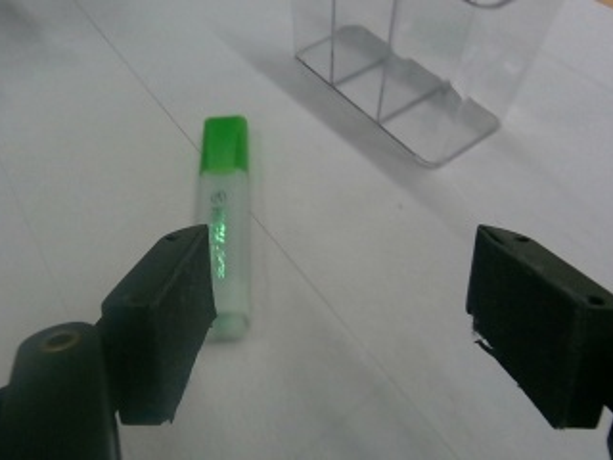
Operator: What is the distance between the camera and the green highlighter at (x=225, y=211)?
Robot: It's 18.9 cm away.
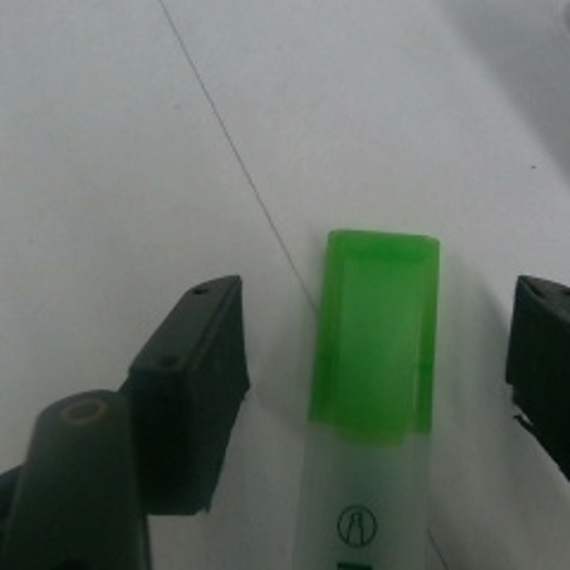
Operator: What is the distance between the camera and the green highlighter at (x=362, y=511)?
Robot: It's 9.3 cm away.
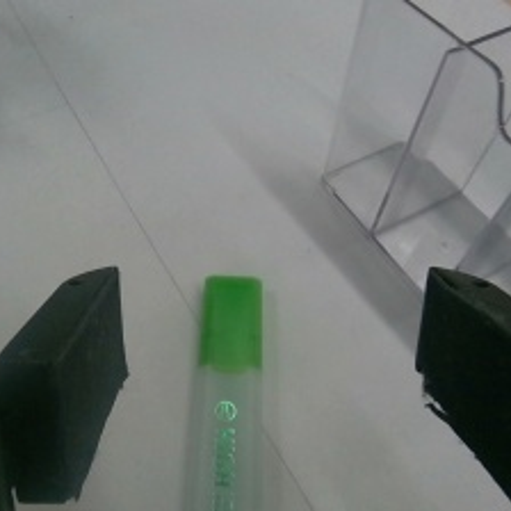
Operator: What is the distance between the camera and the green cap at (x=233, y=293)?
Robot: It's 19.8 cm away.
